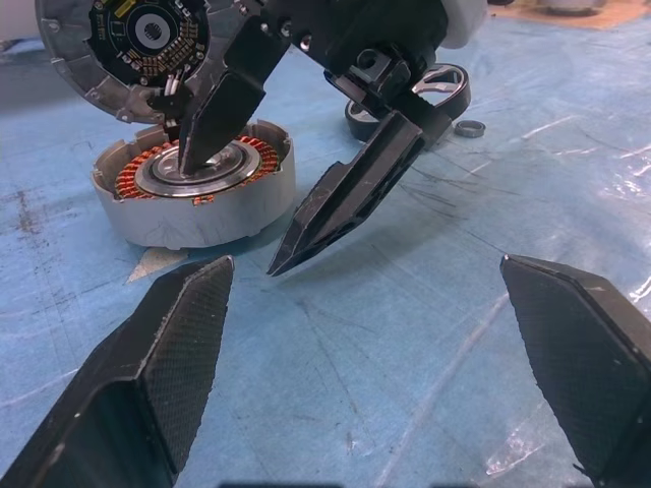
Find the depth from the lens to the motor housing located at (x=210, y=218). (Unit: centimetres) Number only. 16.4
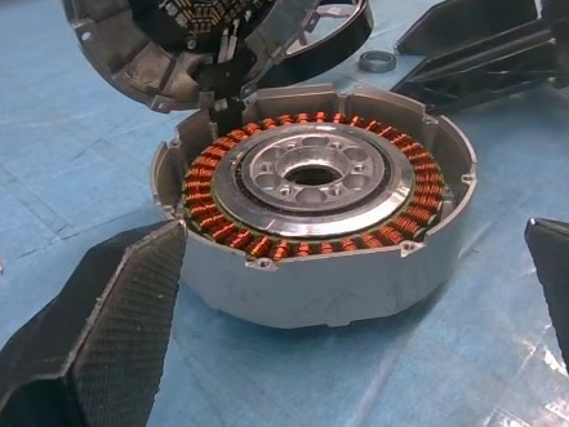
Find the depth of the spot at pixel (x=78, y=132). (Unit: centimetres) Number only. 23.3
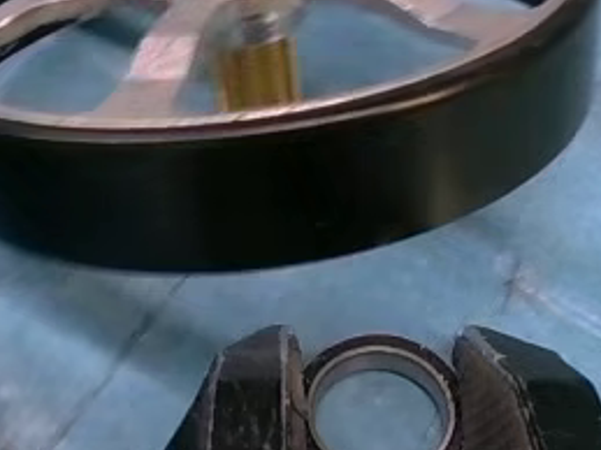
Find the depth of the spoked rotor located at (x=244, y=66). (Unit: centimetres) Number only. 11.3
